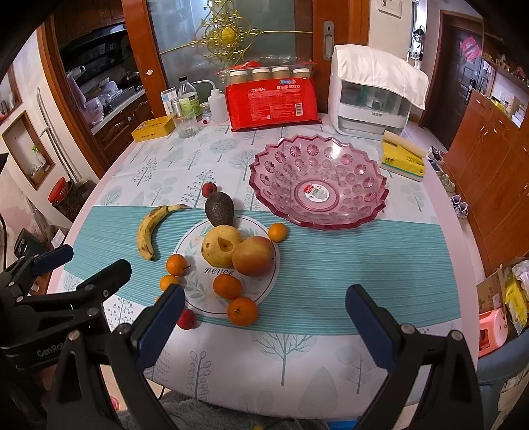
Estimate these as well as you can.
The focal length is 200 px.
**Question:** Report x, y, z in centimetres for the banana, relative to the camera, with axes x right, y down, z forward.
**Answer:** -24.9, -0.6, 37.7

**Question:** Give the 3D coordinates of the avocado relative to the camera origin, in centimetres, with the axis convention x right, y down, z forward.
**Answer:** -8.5, -4.3, 36.4

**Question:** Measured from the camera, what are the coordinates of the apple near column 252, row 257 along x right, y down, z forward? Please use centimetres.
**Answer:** -1.8, 4.3, 28.7

